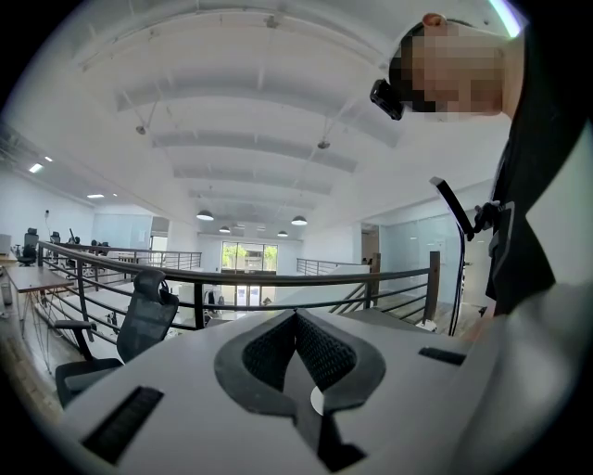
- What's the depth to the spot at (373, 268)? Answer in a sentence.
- In camera coordinates, the spot at (373, 268) has a depth of 346.9 centimeters.
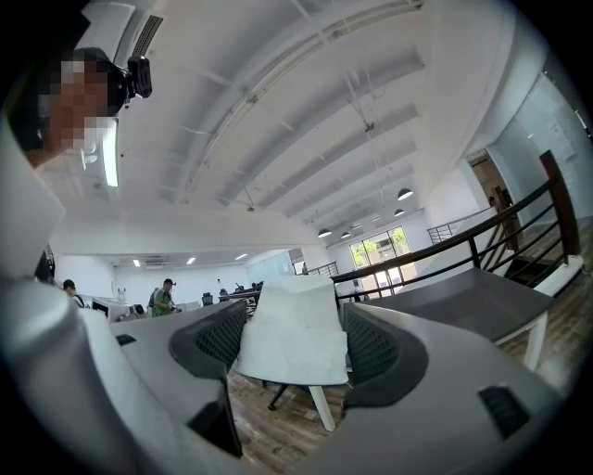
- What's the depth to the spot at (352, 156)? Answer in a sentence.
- In camera coordinates, the spot at (352, 156) has a depth of 395.2 centimeters.
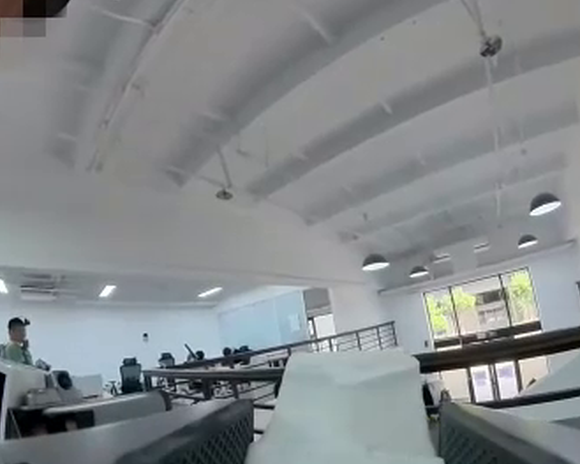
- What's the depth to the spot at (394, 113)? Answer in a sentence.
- In camera coordinates, the spot at (394, 113) has a depth of 369.8 centimeters.
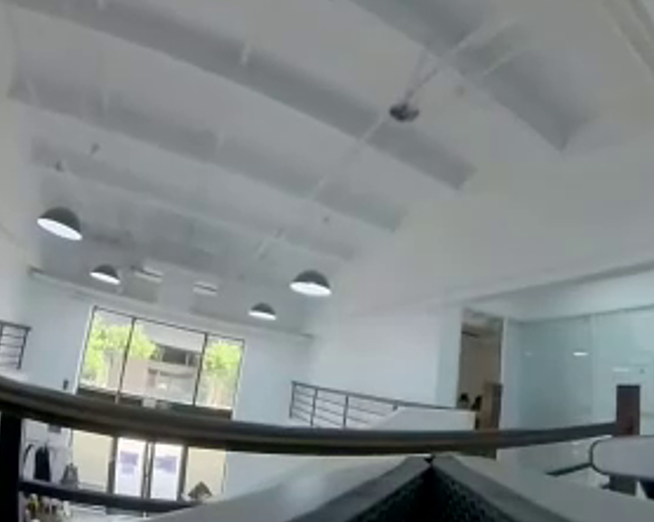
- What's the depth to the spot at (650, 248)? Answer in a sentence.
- In camera coordinates, the spot at (650, 248) has a depth of 211.0 centimeters.
